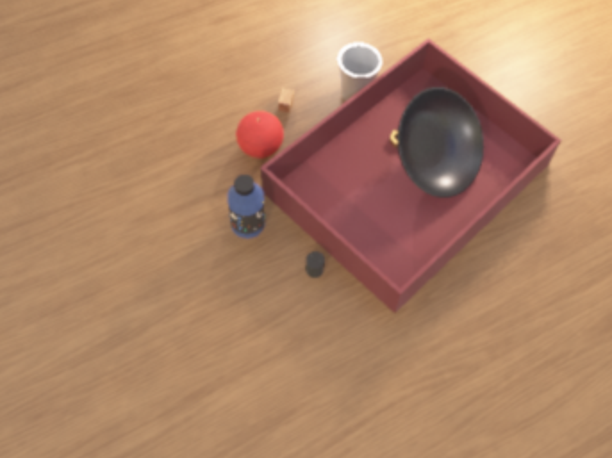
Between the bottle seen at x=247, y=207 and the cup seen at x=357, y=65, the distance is 37 centimeters.
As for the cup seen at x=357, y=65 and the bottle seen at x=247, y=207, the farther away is the cup.
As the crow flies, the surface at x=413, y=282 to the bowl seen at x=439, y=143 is 29 centimeters.
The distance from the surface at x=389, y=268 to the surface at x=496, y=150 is 30 centimeters.
